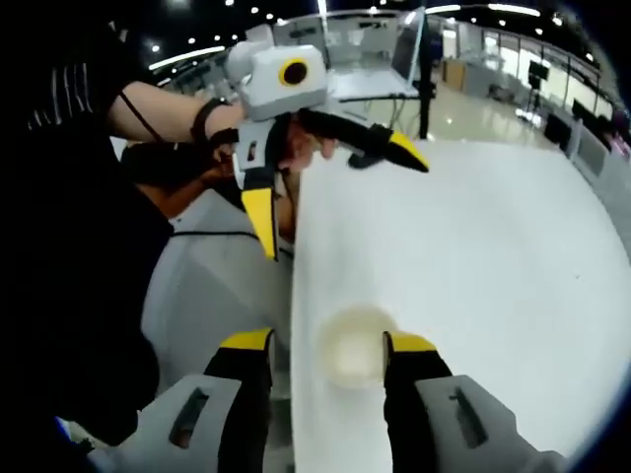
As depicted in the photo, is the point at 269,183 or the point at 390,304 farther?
the point at 390,304

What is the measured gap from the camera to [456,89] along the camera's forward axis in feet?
10.122

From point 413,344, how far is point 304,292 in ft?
0.758

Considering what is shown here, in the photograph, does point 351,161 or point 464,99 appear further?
point 464,99

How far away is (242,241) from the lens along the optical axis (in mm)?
297

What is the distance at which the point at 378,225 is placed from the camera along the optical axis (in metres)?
0.356

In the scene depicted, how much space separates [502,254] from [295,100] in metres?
0.383

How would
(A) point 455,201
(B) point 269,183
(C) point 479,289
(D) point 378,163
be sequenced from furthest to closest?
(D) point 378,163 → (A) point 455,201 → (C) point 479,289 → (B) point 269,183

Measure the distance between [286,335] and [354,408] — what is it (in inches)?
5.84

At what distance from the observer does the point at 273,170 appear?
14.4cm

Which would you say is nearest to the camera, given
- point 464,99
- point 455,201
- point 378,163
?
point 455,201

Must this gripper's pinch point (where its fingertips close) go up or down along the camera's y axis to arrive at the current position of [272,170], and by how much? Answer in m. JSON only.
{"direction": "up", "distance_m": 0.105}

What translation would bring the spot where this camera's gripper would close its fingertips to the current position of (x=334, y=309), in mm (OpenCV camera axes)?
(0, 42, 153)

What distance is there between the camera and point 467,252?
290 millimetres

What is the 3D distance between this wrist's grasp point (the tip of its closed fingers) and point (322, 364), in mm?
51

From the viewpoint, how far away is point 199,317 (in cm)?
20.9

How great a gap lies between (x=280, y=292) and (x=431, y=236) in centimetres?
26.6

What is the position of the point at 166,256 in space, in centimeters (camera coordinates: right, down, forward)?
(-19.9, 2.1, 20.4)

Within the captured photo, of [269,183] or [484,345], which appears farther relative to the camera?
[484,345]

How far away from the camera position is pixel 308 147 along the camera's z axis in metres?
0.214

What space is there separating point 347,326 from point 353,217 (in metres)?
0.242

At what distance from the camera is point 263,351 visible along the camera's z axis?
8.3 centimetres

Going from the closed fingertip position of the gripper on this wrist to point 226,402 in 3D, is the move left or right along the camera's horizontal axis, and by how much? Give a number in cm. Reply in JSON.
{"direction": "left", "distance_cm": 4.2}

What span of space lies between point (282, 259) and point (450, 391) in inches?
13.13

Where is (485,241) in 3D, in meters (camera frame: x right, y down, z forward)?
(0.281, 0.004, 0.293)

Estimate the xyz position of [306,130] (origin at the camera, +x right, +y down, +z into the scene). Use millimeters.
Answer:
(-21, -114, 197)

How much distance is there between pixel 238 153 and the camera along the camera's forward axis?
0.146 meters
